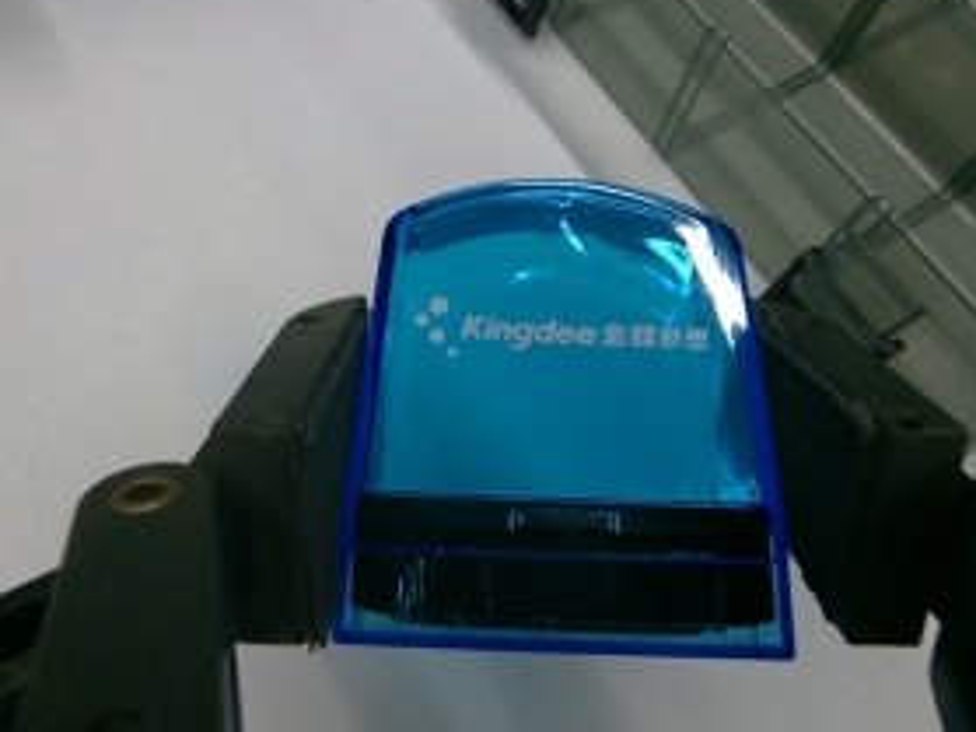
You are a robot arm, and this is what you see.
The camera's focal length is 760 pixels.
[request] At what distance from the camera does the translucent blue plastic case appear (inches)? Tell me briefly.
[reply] Looks like 3.0 inches.
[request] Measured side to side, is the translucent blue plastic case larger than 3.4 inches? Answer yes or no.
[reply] No
